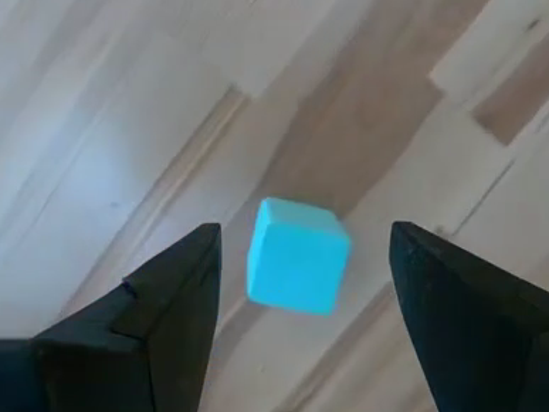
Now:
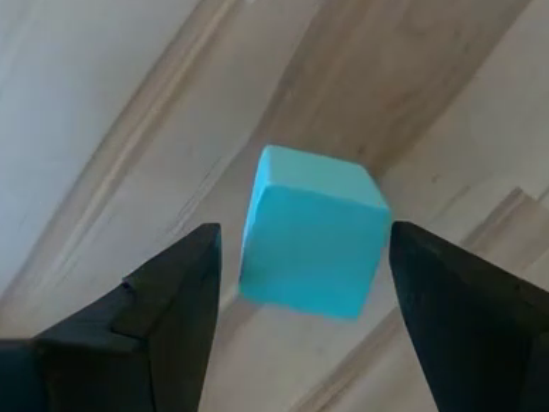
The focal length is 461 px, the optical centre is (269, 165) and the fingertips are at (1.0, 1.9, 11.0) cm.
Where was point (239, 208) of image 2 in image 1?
[243, 243]
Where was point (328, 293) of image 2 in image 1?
[311, 295]
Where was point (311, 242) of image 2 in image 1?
[299, 260]
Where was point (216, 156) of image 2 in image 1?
[227, 207]
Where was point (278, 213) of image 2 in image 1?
[275, 243]
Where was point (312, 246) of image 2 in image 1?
[300, 263]
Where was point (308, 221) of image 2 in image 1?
[298, 246]
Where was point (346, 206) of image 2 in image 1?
[321, 238]
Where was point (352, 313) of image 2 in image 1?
[327, 310]
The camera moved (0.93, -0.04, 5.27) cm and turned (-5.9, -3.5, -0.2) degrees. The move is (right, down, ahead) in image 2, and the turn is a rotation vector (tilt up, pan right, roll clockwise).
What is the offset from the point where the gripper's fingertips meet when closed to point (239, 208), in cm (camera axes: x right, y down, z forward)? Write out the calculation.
In image 1: (243, 243)
Lens distortion: small
Corrected for the turn = (243, 243) rotated by (5.9, 3.5, 0.2) degrees = (271, 195)
Disparity in x = 271 - 239 = 32 px
Pixels from centre = 271 - 269 = 2 px
Depth = (focal length * move right - pixels from centre * move ahead) / disparity = (461 * 0.93 - 2 * 5.27) / 32 = (428.73 - 10.54) / 32 = 418.19 / 32 = 13.1 cm
Right of the camera = (x - centre x) * depth / focal length = (239 - 269) * 13.1 / 461 = -0.9 cm
Down from the camera = (y - centre y) * depth / focal length = (208 - 165) * 13.1 / 461 = 1.2 cm
Offset = (right, down, depth) - fingertips = (-0.9, 1.2, 13.1) - (1.0, 1.9, 11.0) = (-1.9, -0.7, 2.1) cm
Is that point where the fingertips would close? no
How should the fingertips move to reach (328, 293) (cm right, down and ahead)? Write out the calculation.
In image 1: (311, 295)
Lens distortion: small
Corrected for the turn = (311, 295) rotated by (5.9, 3.5, 0.2) degrees = (338, 246)
Disparity in y = 246 - 293 = -47 px
Pixels from centre = 246 - 165 = 81 px
Depth = (focal length * move down - pixels from centre * move ahead) / disparity = (461 * (-0.04) - 81 * 5.27) / (-47) = (-18.44 - 426.87) / (-47) = -445.31 / (-47) = 9.5 cm
Right of the camera = (x - centre x) * depth / focal length = (328 - 269) * 9.5 / 461 = 1.2 cm
Down from the camera = (y - centre y) * depth / focal length = (293 - 165) * 9.5 / 461 = 2.6 cm
Offset = (right, down, depth) - fingertips = (1.2, 2.6, 9.5) - (1.0, 1.9, 11.0) = (0.2, 0.7, -1.5) cm
Is that point where the fingertips would close? yes
